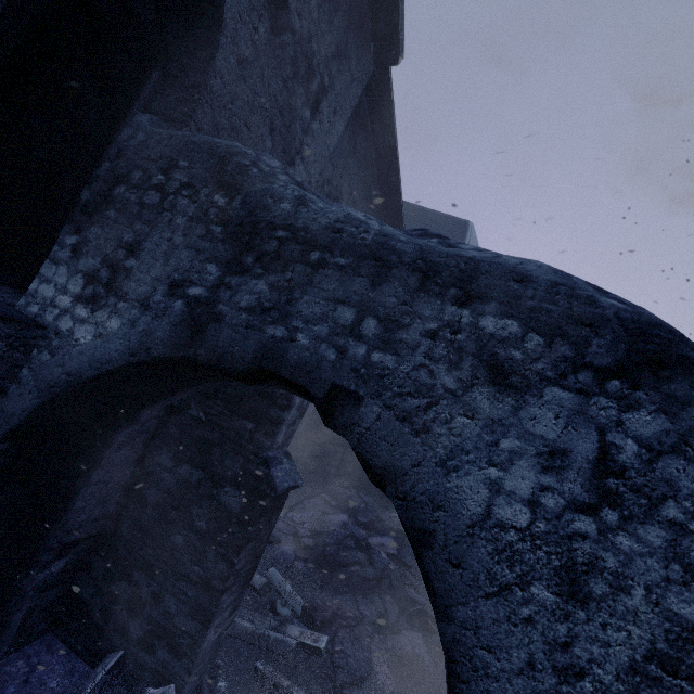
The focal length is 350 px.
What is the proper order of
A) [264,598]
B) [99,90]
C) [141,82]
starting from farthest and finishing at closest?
[264,598] > [141,82] > [99,90]

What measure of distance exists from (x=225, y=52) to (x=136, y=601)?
454 cm

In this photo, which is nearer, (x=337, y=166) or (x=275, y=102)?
(x=275, y=102)

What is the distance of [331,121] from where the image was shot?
4.15m

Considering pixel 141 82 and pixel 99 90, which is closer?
pixel 99 90

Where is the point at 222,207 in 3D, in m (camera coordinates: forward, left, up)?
(2.04, 0.73, 0.82)

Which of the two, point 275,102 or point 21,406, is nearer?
point 21,406

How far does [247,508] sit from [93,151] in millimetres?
2938

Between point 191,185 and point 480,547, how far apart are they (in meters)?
2.41

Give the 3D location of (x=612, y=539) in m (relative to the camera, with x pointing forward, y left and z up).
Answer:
(1.17, -0.90, -0.65)

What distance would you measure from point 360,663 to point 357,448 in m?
4.05

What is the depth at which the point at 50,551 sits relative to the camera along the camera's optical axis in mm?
2818

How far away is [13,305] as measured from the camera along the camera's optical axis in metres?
2.24

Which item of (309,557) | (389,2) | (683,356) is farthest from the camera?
(309,557)

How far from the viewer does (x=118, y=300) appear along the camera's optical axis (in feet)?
6.79

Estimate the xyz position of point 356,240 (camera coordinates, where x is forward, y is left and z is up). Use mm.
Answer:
(1734, -46, 534)

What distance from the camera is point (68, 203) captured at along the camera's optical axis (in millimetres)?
2299

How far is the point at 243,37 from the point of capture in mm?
2605

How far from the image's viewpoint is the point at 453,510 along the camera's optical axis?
1.30 metres

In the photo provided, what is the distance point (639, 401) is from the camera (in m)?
1.26

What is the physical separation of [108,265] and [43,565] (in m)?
2.57

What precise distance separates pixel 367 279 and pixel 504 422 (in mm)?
865

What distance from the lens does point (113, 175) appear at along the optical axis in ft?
7.60
